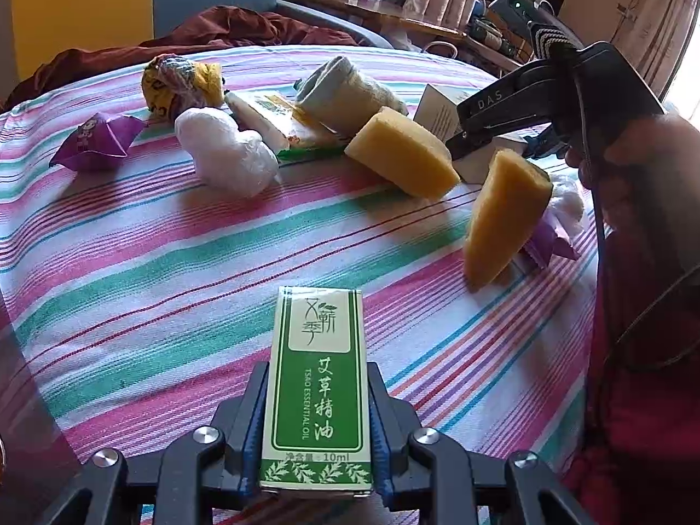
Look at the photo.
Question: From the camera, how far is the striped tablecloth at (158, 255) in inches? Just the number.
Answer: 6.0

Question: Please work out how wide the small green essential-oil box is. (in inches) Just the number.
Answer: 1.1

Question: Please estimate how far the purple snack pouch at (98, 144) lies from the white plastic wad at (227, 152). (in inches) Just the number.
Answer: 3.3

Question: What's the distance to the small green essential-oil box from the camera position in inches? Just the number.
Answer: 3.6

